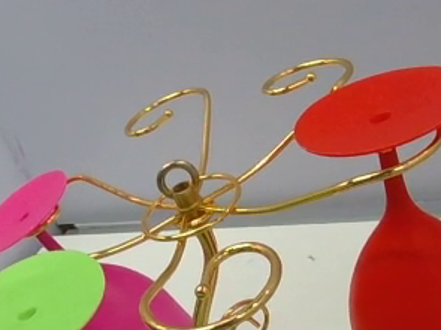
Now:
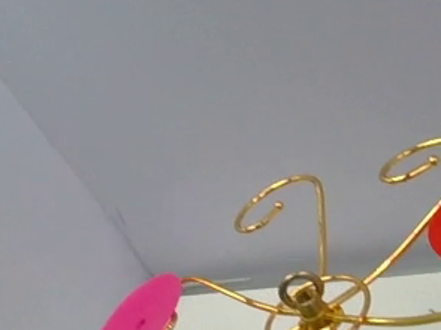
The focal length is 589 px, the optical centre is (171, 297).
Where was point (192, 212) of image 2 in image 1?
[93, 150]
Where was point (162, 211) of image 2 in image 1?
[62, 146]
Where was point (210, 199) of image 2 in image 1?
[111, 137]
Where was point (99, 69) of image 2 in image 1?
out of view
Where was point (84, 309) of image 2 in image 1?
out of view
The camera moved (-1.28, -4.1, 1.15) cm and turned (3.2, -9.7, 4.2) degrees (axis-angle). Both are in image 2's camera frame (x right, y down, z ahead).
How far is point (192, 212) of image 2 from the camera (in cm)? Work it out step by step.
Same point in image 1: (93, 150)
Lens distortion: small
Corrected for the turn = (93, 150) rotated by (-3.2, 9.7, -4.2) degrees = (184, 188)
Disparity in y = 188 − 212 = -24 px
Pixels from centre = 188 − 297 = -109 px
Depth = (focal length × move down − pixels from centre × move ahead) / disparity = (589 × (-4.1) − (-109) × 1.15) / (-24) = (-2414.9 − (-125.35)) / (-24) = -2289.55 / (-24) = 95.4 cm
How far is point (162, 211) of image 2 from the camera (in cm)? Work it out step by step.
Same point in image 1: (62, 146)
Lens distortion: small
Corrected for the turn = (62, 146) rotated by (-3.2, 9.7, -4.2) degrees = (154, 188)
Disparity in y = 188 − 211 = -23 px
Pixels from centre = 188 − 297 = -109 px
Depth = (focal length × move down − pixels from centre × move ahead) / disparity = (589 × (-4.1) − (-109) × 1.15) / (-23) = (-2414.9 − (-125.35)) / (-23) = -2289.55 / (-23) = 99.5 cm
